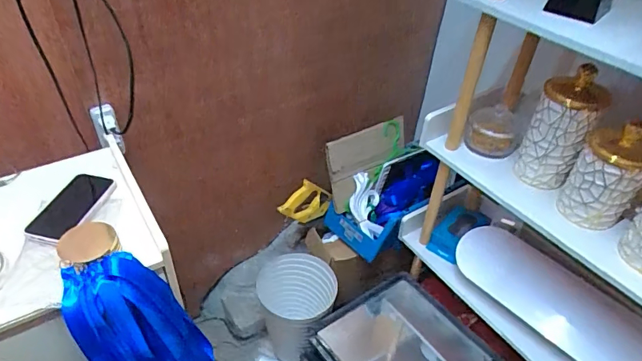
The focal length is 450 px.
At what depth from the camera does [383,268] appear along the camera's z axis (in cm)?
127.9

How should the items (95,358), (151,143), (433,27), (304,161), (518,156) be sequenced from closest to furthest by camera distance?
1. (95,358)
2. (518,156)
3. (151,143)
4. (304,161)
5. (433,27)

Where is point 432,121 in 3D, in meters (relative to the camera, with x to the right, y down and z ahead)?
(0.252, -0.132, 1.038)

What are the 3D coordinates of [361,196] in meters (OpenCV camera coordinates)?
(0.119, 0.049, 1.337)

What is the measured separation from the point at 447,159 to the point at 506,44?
27.5cm

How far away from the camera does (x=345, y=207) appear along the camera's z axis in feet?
4.366

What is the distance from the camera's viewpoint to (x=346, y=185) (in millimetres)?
1310

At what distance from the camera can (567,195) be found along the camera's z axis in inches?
33.55

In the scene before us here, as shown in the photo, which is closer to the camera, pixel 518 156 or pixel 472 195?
pixel 518 156

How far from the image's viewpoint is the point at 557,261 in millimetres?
1139

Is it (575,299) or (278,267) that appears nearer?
(575,299)

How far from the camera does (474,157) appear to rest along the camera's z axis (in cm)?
101.1

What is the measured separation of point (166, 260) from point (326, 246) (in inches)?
29.10

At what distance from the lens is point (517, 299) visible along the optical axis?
1.190 m

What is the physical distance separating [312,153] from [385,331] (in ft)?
2.290

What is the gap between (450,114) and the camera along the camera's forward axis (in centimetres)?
102.5

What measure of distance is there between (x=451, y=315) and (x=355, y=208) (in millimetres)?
394

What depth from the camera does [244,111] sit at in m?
1.138

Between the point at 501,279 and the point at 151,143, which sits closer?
the point at 151,143

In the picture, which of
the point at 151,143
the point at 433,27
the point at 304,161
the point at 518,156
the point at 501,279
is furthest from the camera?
the point at 433,27

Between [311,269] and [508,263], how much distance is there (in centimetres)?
52.8

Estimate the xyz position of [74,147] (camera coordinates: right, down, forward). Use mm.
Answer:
(-467, -62, 827)

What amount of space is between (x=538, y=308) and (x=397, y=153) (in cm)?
56.1
